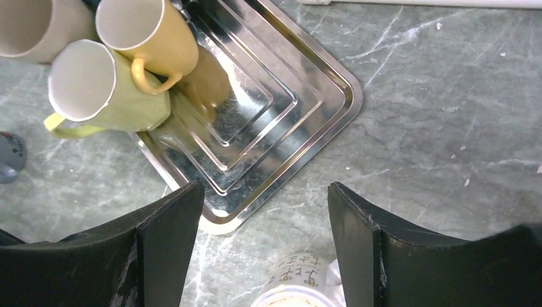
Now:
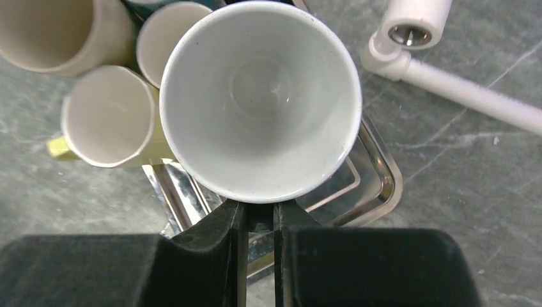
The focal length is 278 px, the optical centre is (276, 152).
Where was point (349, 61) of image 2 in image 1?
out of view
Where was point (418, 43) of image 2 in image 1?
out of view
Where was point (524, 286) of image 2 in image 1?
[509, 149]
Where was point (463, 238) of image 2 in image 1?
[435, 122]
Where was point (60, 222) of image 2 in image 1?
[78, 211]
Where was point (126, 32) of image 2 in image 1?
[86, 17]
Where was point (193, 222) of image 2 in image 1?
[186, 180]
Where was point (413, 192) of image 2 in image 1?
[375, 94]
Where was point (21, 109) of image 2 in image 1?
[33, 127]
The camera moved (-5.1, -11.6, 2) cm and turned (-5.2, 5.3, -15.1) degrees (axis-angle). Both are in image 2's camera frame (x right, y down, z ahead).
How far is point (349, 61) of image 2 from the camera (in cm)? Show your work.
Same point in image 1: out of view, so can't triangulate
Depth by eye ≈ 9.2 cm
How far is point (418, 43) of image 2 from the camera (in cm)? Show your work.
Same point in image 1: out of view, so can't triangulate
Depth by eye ≈ 18.9 cm
